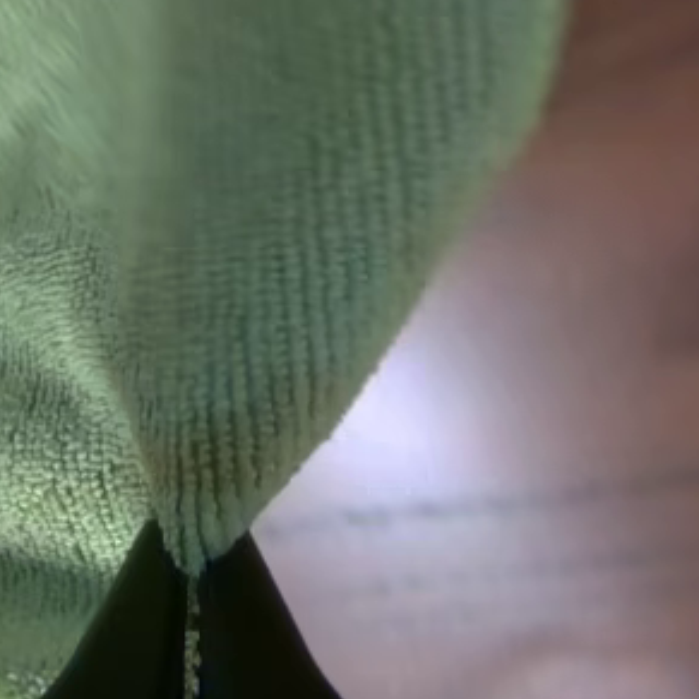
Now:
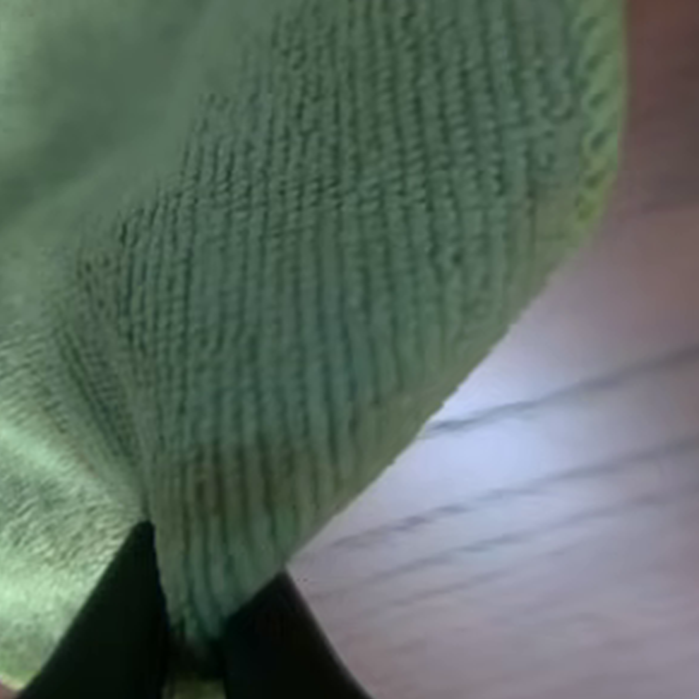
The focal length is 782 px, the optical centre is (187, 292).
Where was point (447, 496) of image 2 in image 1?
[414, 558]
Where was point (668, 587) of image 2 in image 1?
[598, 656]
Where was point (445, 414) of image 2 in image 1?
[427, 487]
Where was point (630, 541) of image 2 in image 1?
[572, 615]
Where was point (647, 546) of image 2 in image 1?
[586, 621]
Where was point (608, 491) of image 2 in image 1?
[562, 571]
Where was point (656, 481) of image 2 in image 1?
[607, 568]
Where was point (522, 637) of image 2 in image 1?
[458, 685]
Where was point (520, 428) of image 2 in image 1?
[493, 508]
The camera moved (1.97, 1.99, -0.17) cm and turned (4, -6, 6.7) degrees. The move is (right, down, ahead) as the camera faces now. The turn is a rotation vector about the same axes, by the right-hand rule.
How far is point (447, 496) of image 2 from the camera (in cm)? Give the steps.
Match in image 1: (414, 558)
Lens distortion: small
Corrected for the turn = (414, 558) rotated by (-4, 6, -6.7) degrees = (549, 597)
Disparity in x = 549 - 447 = 102 px
Pixels from centre = 549 - 187 = 362 px
Depth = (focal length × move right - pixels from centre × move ahead) / disparity = (782 × 1.97 - 362 × (-0.17)) / 102 = (1540.54 - (-61.54)) / 102 = 1602.08 / 102 = 15.7 cm
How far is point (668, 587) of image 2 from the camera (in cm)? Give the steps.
Match in image 1: (598, 656)
Lens distortion: small
Corrected for the turn = (598, 656) rotated by (-4, 6, -6.7) degrees = (775, 691)
Disparity in x = 775 - 668 = 107 px
Pixels from centre = 775 - 187 = 588 px
Depth = (focal length × move right - pixels from centre × move ahead) / disparity = (782 × 1.97 - 588 × (-0.17)) / 107 = (1540.54 - (-99.96)) / 107 = 1640.5 / 107 = 15.3 cm
